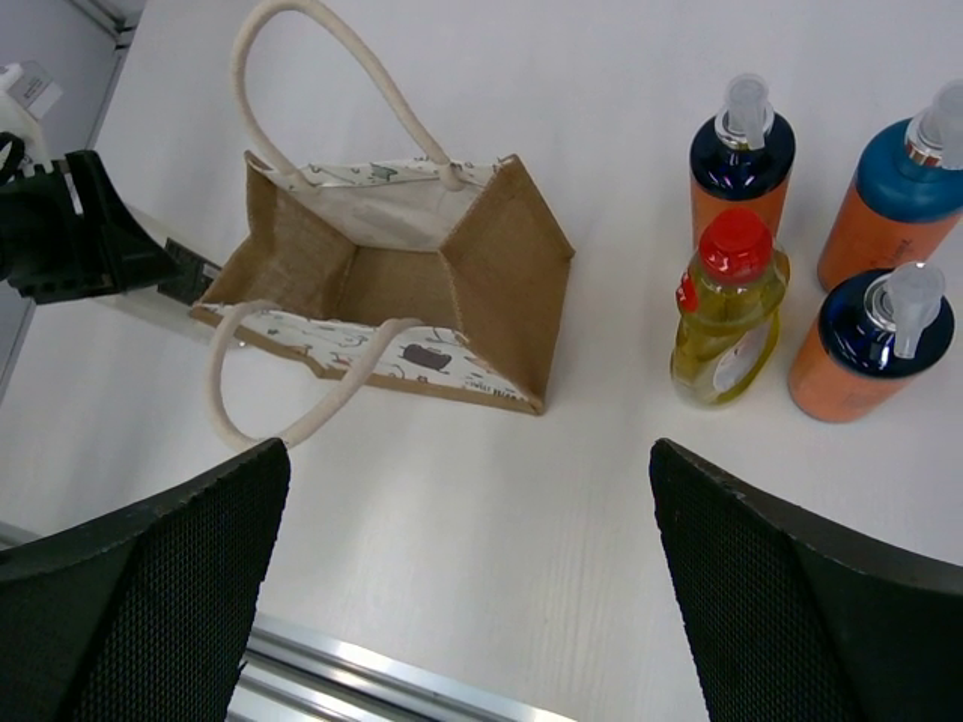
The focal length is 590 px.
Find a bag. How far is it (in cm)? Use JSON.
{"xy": [456, 248], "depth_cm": 35.5}
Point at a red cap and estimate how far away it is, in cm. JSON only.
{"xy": [738, 239], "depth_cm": 24.0}
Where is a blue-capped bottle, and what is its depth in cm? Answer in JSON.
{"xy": [900, 209], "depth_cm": 28.9}
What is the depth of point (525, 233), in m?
0.405
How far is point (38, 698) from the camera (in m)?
0.066
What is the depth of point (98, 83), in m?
0.853
